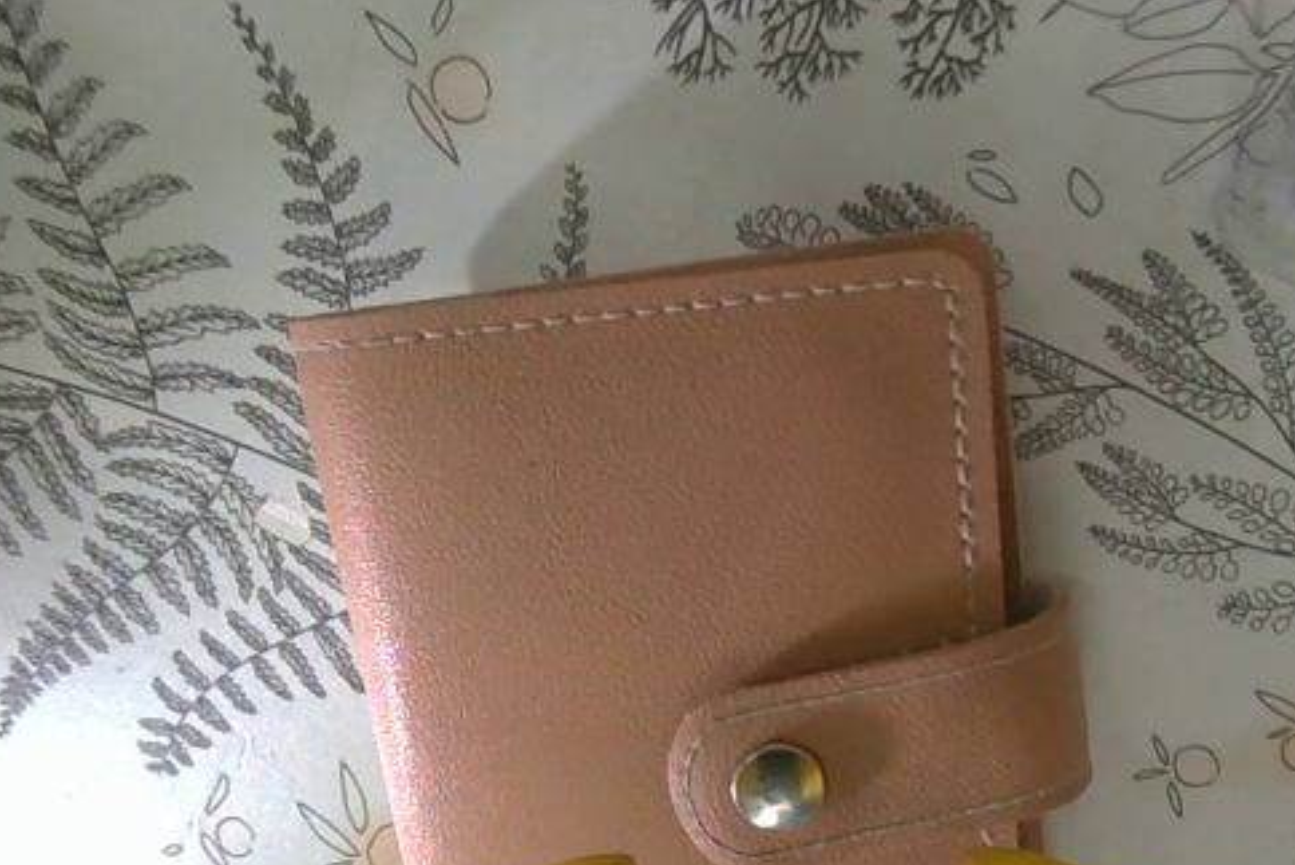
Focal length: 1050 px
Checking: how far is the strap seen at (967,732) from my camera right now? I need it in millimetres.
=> Somewhere near 111 millimetres.
